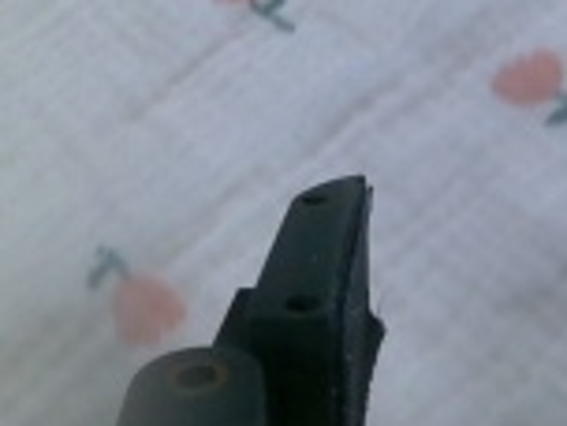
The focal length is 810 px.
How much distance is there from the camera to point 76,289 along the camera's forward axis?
0.609 ft

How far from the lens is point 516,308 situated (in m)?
0.15

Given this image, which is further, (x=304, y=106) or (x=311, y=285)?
(x=304, y=106)

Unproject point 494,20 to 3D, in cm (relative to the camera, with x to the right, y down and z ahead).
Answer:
(5.2, -4.8, 19.4)

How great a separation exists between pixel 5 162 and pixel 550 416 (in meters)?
0.14

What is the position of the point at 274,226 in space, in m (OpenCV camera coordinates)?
(-0.001, 0.003, 0.181)

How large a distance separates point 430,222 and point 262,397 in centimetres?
10.8

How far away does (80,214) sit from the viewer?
0.645 ft

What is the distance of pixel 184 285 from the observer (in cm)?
17.9

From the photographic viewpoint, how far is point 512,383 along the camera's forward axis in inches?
5.84

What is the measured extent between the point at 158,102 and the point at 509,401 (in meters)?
0.11

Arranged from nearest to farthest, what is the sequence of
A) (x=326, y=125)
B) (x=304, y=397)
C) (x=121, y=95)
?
(x=304, y=397) → (x=326, y=125) → (x=121, y=95)

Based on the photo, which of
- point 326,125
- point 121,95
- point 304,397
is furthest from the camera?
point 121,95

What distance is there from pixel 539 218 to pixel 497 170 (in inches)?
0.60

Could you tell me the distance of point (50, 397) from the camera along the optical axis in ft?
0.57

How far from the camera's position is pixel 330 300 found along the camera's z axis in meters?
0.07

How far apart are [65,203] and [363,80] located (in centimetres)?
7.5

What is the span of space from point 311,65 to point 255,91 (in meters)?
0.01

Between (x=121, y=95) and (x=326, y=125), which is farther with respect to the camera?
(x=121, y=95)

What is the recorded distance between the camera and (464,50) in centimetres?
19.2

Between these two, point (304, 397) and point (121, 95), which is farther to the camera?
point (121, 95)

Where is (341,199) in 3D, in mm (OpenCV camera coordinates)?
(7, -2, 96)

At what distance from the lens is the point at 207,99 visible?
20.6cm
